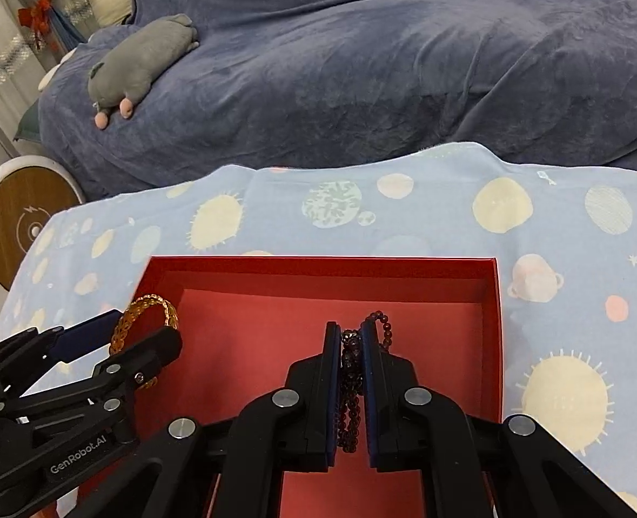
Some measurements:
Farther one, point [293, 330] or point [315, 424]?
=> Point [293, 330].
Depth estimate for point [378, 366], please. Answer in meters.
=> 0.087 m.
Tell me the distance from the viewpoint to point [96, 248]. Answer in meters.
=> 0.374 m.
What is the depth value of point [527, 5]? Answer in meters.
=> 0.532 m.
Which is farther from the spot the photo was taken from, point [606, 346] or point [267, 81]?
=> Point [267, 81].
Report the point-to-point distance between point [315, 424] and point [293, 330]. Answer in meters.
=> 0.155 m.
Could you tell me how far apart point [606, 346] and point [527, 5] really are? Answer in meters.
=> 0.863 m.
